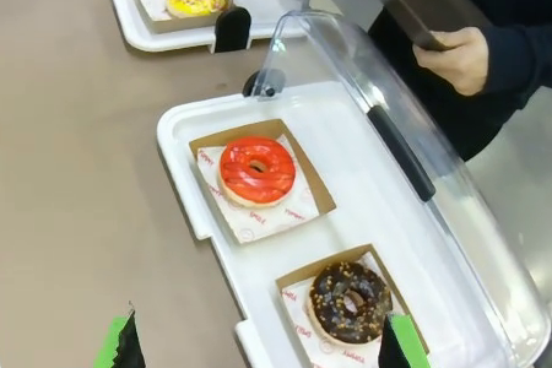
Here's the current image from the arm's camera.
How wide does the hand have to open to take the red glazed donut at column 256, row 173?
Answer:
Probably around 8.7 cm.
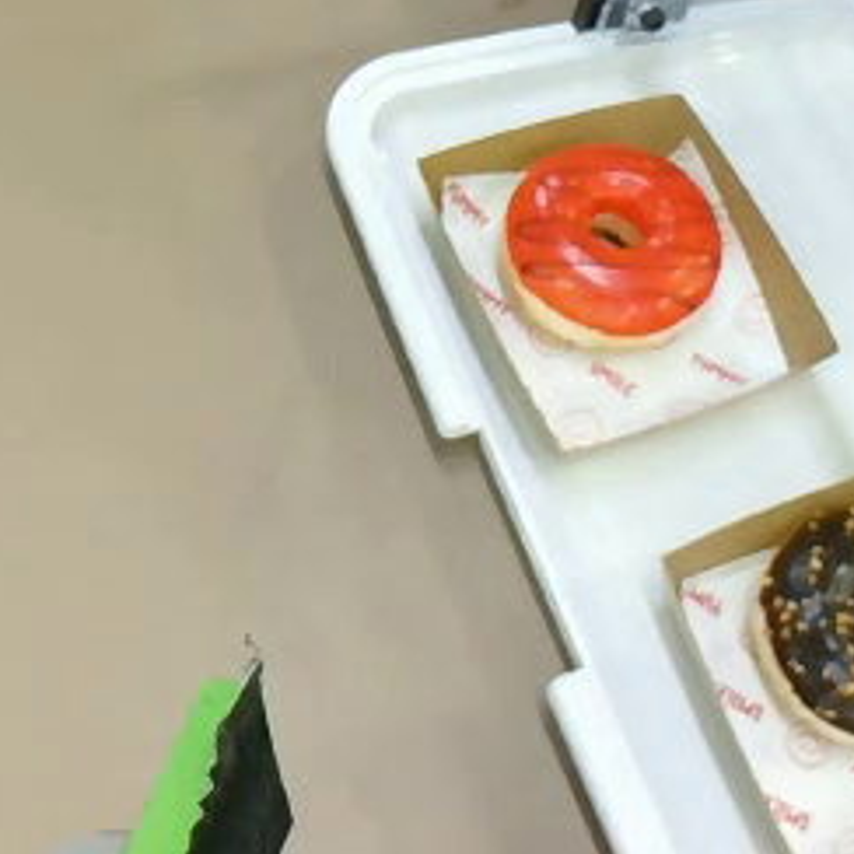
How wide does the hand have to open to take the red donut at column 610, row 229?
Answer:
Probably around 8.7 cm.
